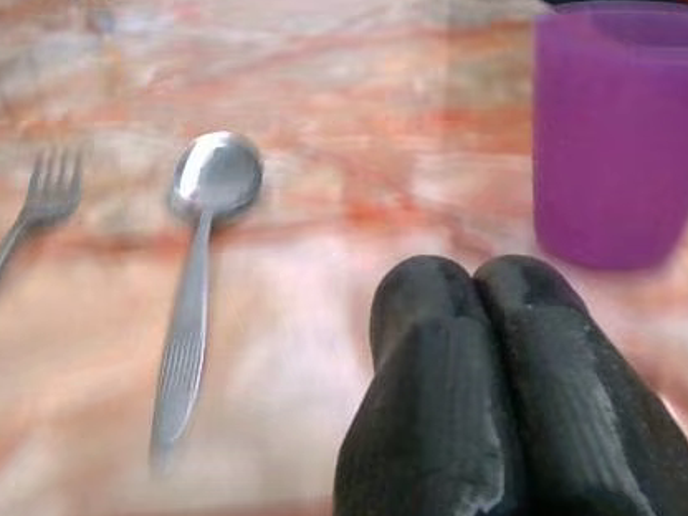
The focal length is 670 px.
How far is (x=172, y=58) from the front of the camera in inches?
21.19

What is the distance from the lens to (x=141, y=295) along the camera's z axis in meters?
0.235

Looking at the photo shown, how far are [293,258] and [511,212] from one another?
0.307 feet

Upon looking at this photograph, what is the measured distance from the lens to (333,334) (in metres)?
0.208

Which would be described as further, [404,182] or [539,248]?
[404,182]

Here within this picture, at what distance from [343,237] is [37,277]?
4.43 inches

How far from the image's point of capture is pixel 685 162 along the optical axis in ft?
0.664

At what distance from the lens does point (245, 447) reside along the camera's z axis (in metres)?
0.171

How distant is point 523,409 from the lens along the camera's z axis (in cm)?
6.4

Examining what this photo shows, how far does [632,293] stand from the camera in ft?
0.726

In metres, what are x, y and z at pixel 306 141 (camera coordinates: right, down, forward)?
(-0.019, -0.061, 0.362)

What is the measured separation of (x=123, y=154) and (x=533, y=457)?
1.084 ft

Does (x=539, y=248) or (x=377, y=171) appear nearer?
(x=539, y=248)

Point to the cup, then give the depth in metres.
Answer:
[632,126], 0.201 metres

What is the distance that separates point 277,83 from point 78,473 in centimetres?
34.1

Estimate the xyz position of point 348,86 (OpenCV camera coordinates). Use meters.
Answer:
(0.003, -0.112, 0.452)

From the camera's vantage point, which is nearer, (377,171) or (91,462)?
(91,462)

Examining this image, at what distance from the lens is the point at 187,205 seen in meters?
0.285
